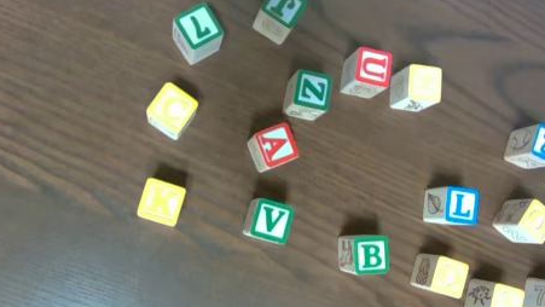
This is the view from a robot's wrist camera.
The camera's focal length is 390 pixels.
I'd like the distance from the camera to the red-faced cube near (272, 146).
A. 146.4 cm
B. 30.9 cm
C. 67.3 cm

B

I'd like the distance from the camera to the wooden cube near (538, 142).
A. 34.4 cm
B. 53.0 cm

A

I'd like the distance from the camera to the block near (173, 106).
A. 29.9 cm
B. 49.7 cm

A

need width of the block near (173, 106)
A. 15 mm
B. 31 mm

B

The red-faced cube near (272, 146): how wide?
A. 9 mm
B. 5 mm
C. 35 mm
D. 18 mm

C

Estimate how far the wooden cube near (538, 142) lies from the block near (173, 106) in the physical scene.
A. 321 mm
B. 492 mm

A

